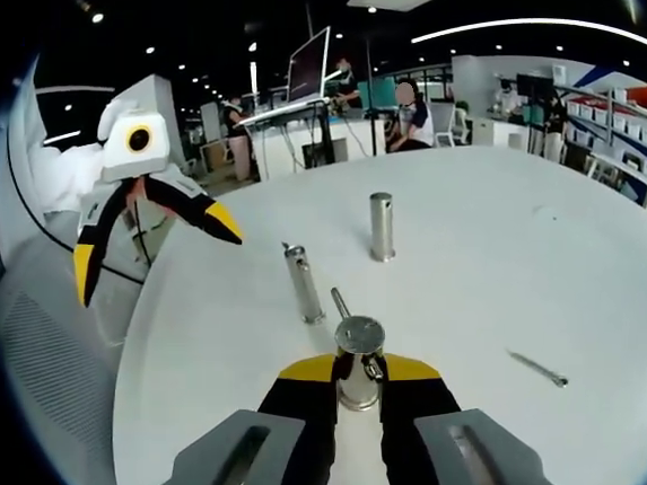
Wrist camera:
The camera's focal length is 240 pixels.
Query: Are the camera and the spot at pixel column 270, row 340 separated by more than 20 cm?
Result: No.
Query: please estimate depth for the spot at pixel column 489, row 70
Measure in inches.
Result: Approximately 119.6 in.
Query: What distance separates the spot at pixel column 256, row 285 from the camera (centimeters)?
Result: Close to 22.8 cm.
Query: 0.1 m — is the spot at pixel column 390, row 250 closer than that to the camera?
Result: No.
